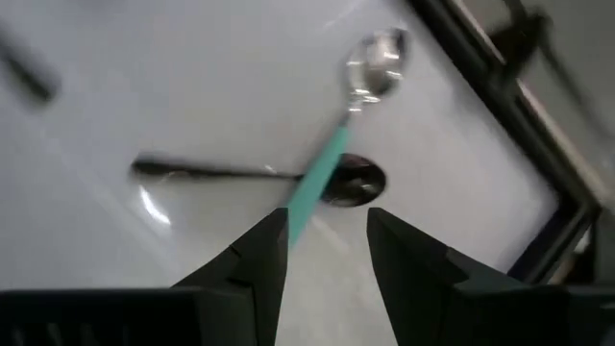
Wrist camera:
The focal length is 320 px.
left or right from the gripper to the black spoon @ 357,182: Right.
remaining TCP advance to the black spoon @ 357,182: 120 mm.
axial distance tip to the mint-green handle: 118 mm.
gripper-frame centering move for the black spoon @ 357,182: Right 27 mm; down 32 mm.
